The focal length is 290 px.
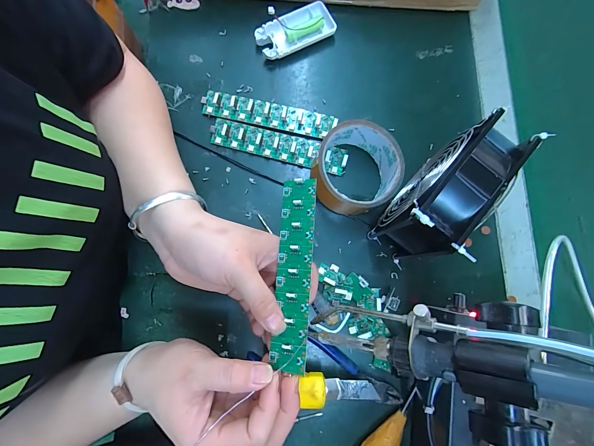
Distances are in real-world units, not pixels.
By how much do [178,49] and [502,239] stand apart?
442mm

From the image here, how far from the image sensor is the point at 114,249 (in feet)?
0.882

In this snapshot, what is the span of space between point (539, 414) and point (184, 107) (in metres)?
0.437

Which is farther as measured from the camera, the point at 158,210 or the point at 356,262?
the point at 356,262

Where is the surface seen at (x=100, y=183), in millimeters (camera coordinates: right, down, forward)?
(-157, -32, 235)

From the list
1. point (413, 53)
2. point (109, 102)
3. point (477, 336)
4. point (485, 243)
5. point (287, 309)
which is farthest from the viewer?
point (413, 53)

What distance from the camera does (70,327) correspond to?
23.7 centimetres

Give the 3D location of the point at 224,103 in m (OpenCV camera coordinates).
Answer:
(-0.086, -0.142, 0.349)

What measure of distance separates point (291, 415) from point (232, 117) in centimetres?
30.6

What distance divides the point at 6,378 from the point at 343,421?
27.5cm

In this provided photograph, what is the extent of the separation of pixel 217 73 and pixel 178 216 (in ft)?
0.710

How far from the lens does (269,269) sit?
0.268 m

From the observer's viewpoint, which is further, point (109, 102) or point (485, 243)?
point (485, 243)

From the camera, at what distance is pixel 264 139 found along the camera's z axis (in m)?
0.340

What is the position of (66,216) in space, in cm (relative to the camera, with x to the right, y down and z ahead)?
(-16.6, -0.4, 21.2)

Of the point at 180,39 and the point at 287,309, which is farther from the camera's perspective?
the point at 180,39

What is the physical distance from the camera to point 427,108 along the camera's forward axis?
0.355 m

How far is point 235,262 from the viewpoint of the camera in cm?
22.2

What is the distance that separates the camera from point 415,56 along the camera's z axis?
14.57 inches

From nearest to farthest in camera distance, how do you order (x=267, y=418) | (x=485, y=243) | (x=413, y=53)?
(x=267, y=418) < (x=485, y=243) < (x=413, y=53)

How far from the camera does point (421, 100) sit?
357 mm

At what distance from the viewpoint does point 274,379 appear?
0.708ft

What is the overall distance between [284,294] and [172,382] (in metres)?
0.102
